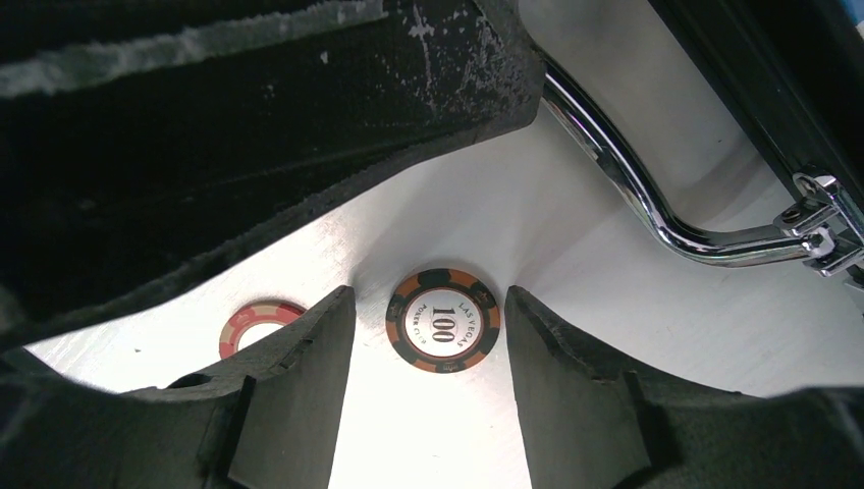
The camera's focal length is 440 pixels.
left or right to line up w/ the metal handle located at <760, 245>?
Right
